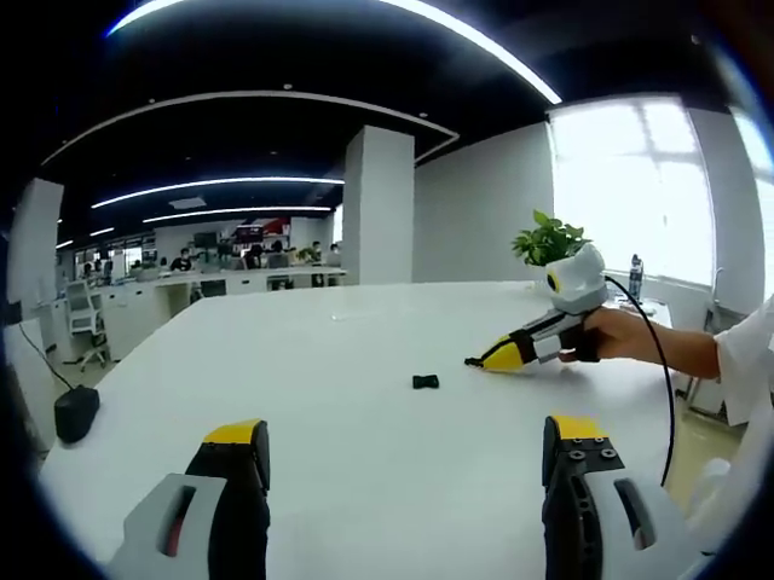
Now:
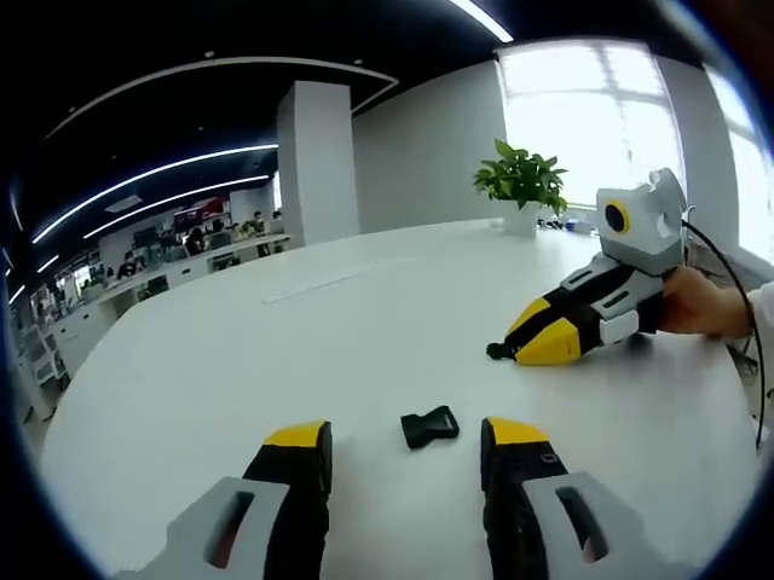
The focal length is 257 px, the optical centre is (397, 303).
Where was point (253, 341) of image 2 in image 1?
[328, 339]
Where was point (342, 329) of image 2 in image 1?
[389, 341]
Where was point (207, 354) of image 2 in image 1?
[294, 341]
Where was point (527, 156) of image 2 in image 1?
[560, 226]
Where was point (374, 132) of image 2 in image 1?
[434, 183]
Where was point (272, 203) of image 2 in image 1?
[331, 235]
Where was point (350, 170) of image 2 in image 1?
[408, 218]
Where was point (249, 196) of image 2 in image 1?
[310, 224]
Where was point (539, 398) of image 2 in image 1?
[490, 385]
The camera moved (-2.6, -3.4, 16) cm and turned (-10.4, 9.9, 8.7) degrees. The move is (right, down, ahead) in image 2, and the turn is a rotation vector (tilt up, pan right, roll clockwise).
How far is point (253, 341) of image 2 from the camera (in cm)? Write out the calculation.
Match in image 1: (328, 339)
Lens distortion: too large to triangulate
Depth by eye ≈ 25.3 cm
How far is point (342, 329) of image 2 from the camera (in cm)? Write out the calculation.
Match in image 1: (389, 341)
Lens distortion: small
Without the rotation = (389, 341) rotated by (10.4, -9.9, -8.7) degrees = (347, 299)
Disparity in y = 299 - 329 = -30 px
Pixels from centre = 299 - 303 = -4 px
Depth = (focal length * move down - pixels from centre * move ahead) / disparity = (257 * (-3.4) - (-4) * 16) / (-30) = (-873.8 - (-64)) / (-30) = -809.8 / (-30) = 27.0 cm
